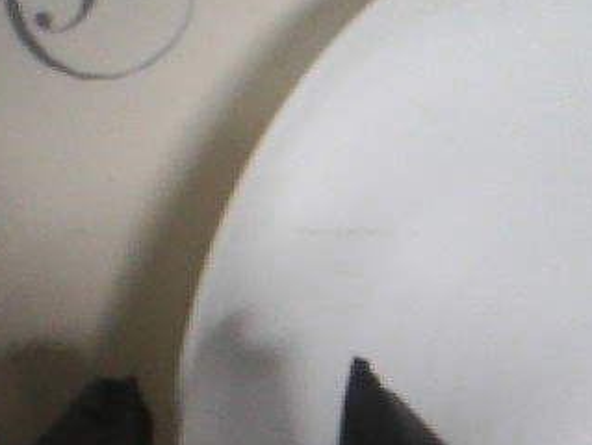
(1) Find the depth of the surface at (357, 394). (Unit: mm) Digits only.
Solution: 127
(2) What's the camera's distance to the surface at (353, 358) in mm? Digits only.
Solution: 141
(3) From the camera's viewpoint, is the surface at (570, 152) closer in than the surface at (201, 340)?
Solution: No.
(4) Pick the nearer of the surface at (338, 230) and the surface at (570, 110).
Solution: surface at (338, 230)
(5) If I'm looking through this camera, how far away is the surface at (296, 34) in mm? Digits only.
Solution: 147
